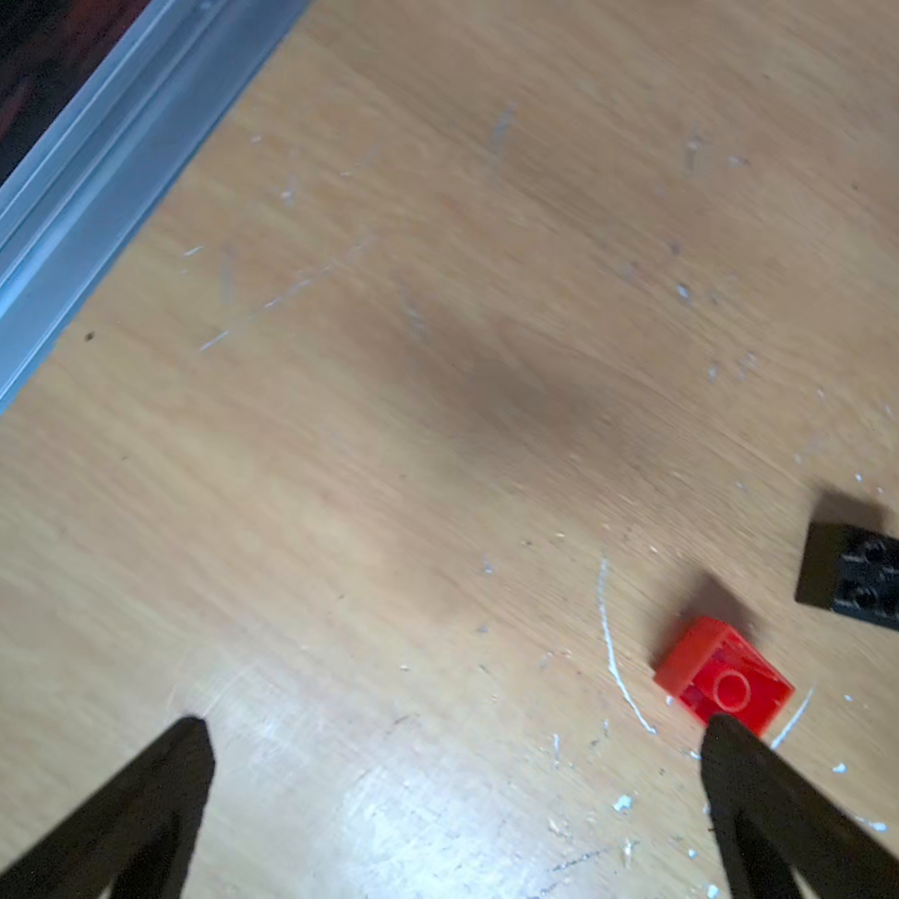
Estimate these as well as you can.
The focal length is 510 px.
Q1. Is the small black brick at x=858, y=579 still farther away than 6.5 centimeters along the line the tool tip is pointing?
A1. yes

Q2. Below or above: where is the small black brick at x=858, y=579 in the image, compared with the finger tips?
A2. The small black brick at x=858, y=579 appears above the finger tips in the image.

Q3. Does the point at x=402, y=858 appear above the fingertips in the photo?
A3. No.

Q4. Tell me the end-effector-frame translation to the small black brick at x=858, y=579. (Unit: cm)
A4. Using the gripper's own axes, the move from the fingertips to the small black brick at x=858, y=579 is 15.4 centimeters to the right, 3.5 centimeters down and 8.6 centimeters forward.

